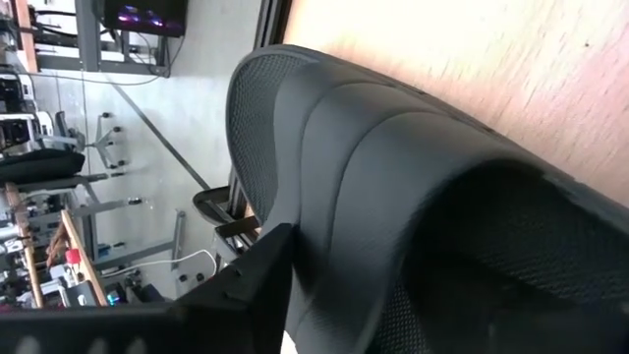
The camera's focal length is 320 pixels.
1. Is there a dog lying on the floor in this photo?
No, there is no dog in the photo.
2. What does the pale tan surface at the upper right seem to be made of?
It seems to be made of wood or a wood-look laminate.
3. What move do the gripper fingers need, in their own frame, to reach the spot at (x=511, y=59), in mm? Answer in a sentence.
Head 125mm to the right, 59mm up and 138mm forward.
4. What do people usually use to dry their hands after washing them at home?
A towel
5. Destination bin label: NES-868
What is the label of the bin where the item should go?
The item should go in the bin labelled NES-868.
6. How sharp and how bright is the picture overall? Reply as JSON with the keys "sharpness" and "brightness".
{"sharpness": "somewhat soft", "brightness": "well lit"}
